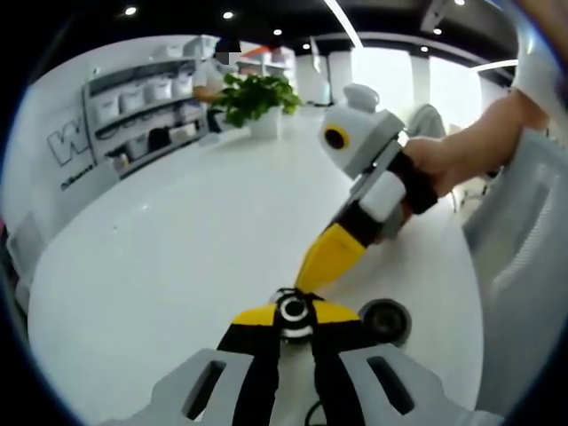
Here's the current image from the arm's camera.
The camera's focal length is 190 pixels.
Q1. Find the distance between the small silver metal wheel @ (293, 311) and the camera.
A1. About 115 mm.

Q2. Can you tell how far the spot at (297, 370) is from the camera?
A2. About 96 mm.

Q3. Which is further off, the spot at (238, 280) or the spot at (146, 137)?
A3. The spot at (146, 137).

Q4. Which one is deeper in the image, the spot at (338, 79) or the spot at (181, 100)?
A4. The spot at (338, 79).

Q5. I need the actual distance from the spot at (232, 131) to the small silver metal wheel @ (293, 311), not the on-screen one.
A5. About 1240 mm.

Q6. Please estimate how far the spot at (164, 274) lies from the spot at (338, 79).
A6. About 5728 mm.

